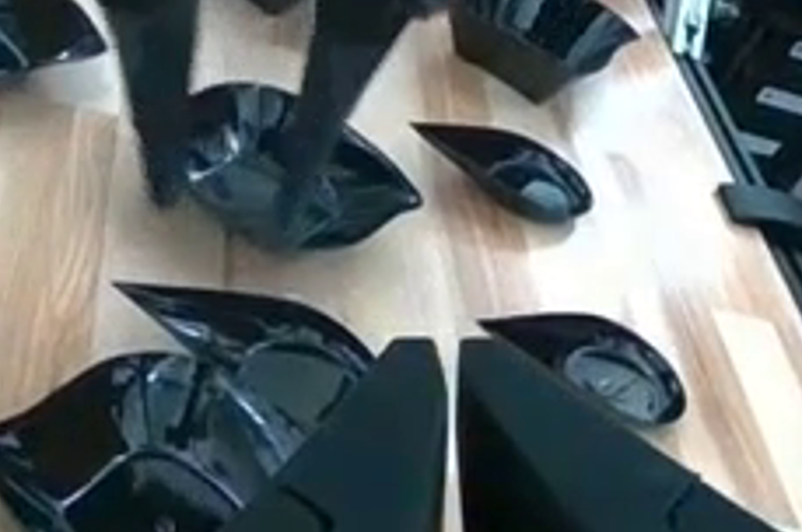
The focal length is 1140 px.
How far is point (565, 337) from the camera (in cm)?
43.7
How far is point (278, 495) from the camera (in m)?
0.073
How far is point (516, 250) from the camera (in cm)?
48.4
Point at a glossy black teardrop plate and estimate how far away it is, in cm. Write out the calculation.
Pixel: (579, 344)
Opposite edges: (536, 316), (680, 410)
Apparent span = √((680 − 536)² + (410 − 316)²) = 172 px
True span ≈ 6.5 cm
Depth = focal length × true span / apparent span = 1140 × 6.5 / 172 = 43.1 cm
